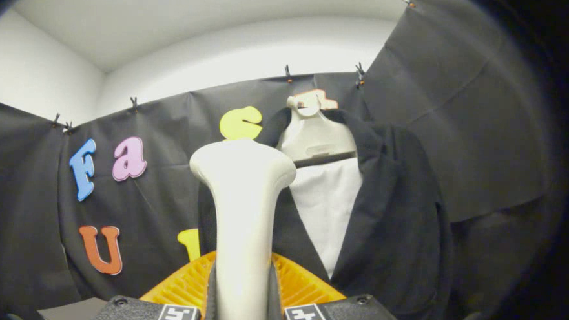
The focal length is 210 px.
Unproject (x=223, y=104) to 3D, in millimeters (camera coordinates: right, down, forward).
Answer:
(-256, -279, 844)

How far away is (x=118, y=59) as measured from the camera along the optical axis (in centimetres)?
115.0

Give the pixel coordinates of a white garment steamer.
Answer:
(242,217)

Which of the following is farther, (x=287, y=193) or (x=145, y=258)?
(x=145, y=258)

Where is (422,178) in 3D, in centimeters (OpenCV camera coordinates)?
(22.0, 2.8, 27.1)

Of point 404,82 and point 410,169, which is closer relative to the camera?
point 410,169

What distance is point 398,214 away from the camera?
24.8 cm

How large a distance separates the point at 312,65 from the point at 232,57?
46.4 centimetres

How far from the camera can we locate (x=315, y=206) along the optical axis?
27.6 centimetres

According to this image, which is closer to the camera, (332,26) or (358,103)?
(358,103)

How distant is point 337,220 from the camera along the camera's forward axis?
262 millimetres

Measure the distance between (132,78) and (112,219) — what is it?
1.151 m

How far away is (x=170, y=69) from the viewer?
3.504 ft

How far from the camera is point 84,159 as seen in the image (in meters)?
0.683

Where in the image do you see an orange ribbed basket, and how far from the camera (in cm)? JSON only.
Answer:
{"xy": [302, 285], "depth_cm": 9.1}

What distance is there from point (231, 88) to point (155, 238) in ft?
2.654

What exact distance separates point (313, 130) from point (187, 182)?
0.591 meters

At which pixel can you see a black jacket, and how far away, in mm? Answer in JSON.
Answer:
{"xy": [389, 211], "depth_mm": 248}

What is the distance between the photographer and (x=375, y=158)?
27.8cm

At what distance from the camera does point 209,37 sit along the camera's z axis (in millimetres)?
1160

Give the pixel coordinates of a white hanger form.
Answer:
[312,133]
